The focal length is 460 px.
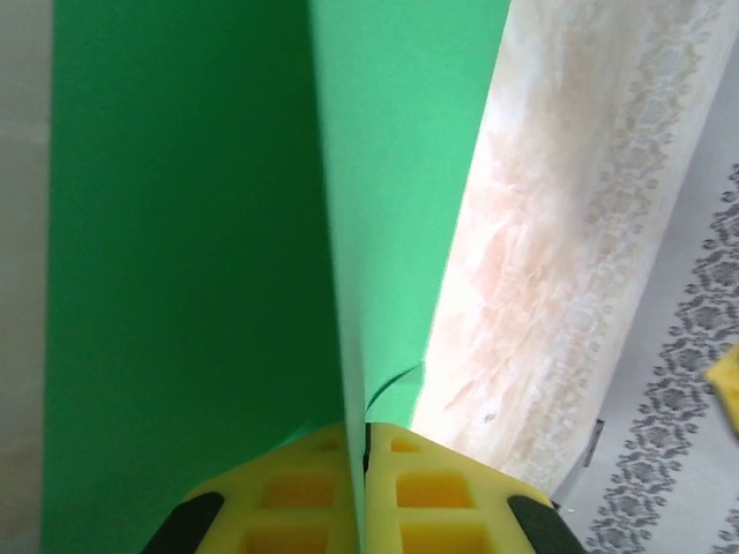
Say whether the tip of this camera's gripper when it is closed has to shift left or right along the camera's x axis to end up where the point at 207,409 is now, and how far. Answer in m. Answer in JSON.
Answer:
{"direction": "left", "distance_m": 0.028}

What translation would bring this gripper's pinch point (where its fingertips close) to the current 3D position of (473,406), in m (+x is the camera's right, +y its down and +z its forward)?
(0.046, 0.019, 0.096)

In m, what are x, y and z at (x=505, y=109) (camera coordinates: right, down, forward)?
(0.041, -0.049, 0.128)

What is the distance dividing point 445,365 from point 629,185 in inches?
8.58

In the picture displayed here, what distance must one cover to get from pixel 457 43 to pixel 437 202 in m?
0.04

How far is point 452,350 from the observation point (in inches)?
6.05

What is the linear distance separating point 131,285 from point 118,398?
0.02 metres

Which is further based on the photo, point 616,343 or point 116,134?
point 616,343

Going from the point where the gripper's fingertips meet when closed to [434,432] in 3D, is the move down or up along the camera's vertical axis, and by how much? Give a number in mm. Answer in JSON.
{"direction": "down", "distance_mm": 21}

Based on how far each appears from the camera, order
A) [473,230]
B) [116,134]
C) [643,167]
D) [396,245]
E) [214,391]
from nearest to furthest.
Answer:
[116,134] < [214,391] < [396,245] < [473,230] < [643,167]

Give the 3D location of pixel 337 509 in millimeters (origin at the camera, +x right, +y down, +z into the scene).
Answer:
(-3, 31, 61)

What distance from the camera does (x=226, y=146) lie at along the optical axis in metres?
0.07

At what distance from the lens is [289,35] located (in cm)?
6.9

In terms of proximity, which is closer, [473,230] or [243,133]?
[243,133]

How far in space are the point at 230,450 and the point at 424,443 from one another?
0.04 meters

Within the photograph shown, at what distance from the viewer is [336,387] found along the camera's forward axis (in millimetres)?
107

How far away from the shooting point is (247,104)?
0.07m

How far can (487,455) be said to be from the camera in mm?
231

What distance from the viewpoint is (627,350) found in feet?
2.03

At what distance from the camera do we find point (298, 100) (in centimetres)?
7.4

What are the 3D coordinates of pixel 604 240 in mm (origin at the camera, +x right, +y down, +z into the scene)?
(153, -25, 285)

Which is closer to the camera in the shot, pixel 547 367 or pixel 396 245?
pixel 396 245

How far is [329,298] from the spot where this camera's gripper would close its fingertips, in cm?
3.2

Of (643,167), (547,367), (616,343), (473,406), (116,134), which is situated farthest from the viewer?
(616,343)

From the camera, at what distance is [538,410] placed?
0.963ft

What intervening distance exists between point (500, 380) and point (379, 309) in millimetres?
120

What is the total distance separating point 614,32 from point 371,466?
0.20 meters
